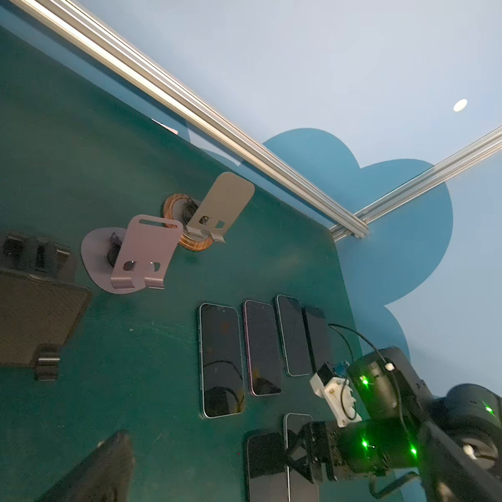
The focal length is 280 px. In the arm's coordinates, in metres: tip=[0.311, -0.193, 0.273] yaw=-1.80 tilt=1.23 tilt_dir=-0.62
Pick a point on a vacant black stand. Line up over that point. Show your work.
Vacant black stand: pixel (21, 312)
Going straight down, the gripper lands at: (51, 468)
Error right in the image ≈ -0.068 m
Error up in the image ≈ 0.087 m
Image right, in the arm's axes = (cos(yaw), sin(yaw)) = (cos(-1.80), sin(-1.80)) = (-0.227, -0.974)
Image up, in the arm's axes = (-sin(yaw), cos(yaw)) = (0.974, -0.227)
Move = error right × image right + error up × image up = -0.068 × (-0.227, -0.974) + 0.087 × (0.974, -0.227) = (0.100, 0.046) m
New position = tip + move = (0.311, -0.193) + (0.100, 0.046) = (0.411, -0.147) m
Distance to move = √(0.100² + 0.046²) = 0.110 m
Lined up before moving (within 0.02 m)? 0.110 ≥ 0.02, so no
